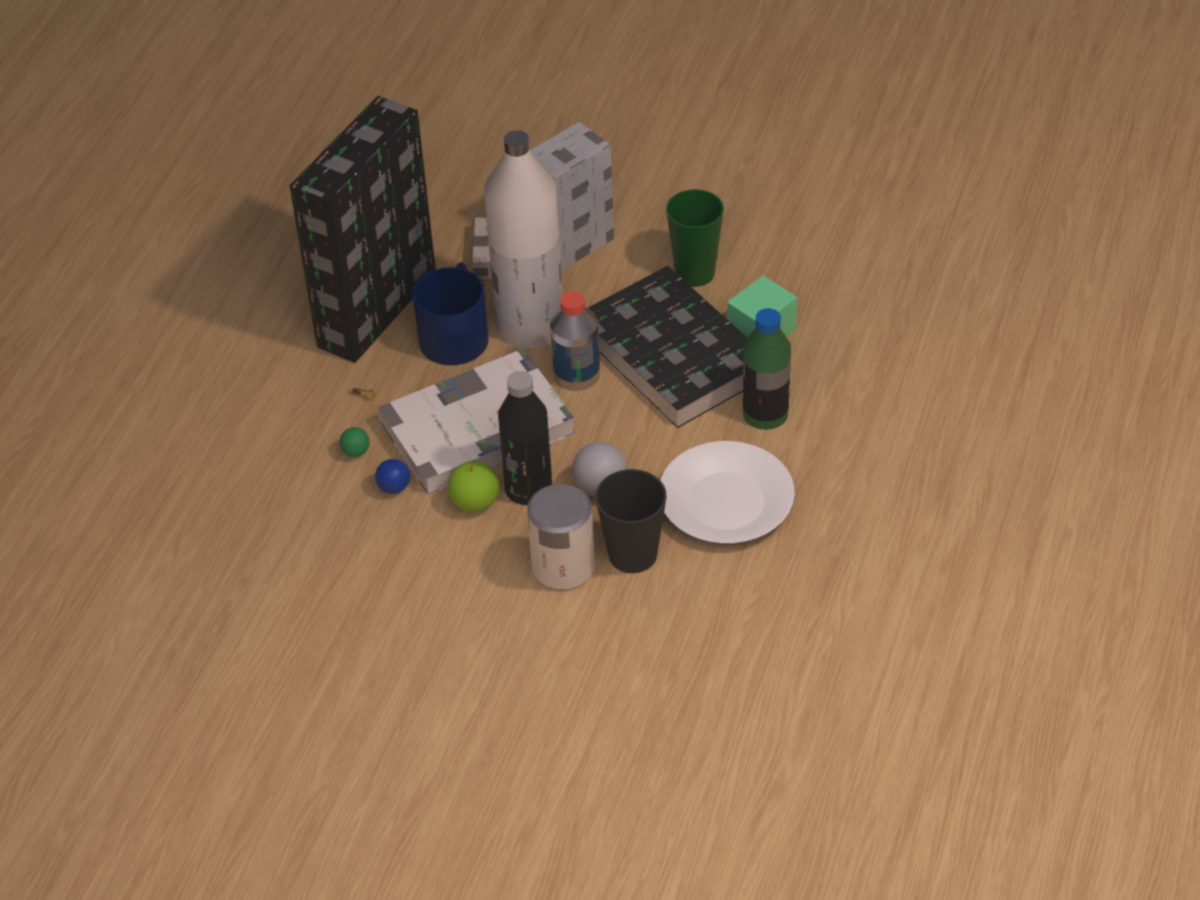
**Question:** Would the bottle at column 523, row 244 make it through a 5 cm-wide passage? Return a boolean.
**Answer:** false

**Question:** What's the straight distance from the bottle at column 523, row 244 over to the book at column 671, row 345? Roughly is fine.
**Answer:** Somewhere around 23 cm.

**Question:** What's the depth to the ball at column 392, row 476? Roughly is fine.
**Answer:** 287 cm.

